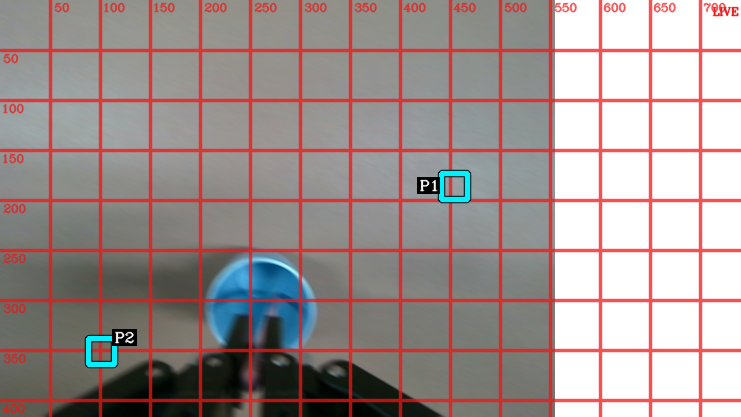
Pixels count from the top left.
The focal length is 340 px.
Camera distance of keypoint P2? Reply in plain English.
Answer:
From where the picture was taken, keypoint P2 is about 339 millimetres away.
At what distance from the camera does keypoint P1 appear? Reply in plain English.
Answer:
In camera coordinates, keypoint P1 has a depth of 348 millimetres.
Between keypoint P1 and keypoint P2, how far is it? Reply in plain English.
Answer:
A straight line from keypoint P2 to keypoint P1 would be 402 millimetres long.
